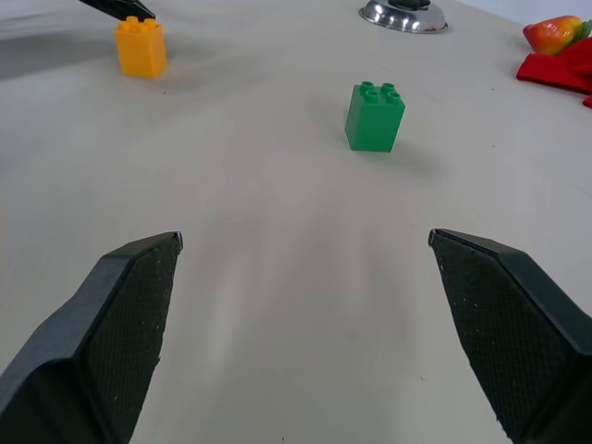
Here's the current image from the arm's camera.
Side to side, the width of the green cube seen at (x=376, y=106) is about 3.9 centimetres.
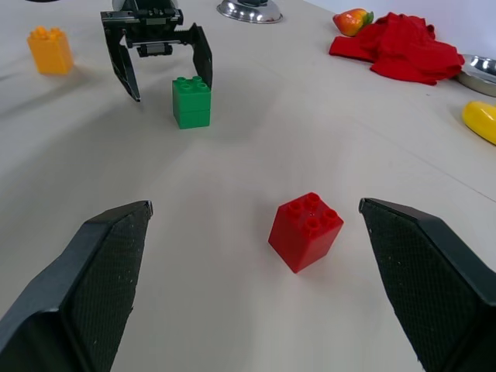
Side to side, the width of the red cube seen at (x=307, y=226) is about 4.8 centimetres.
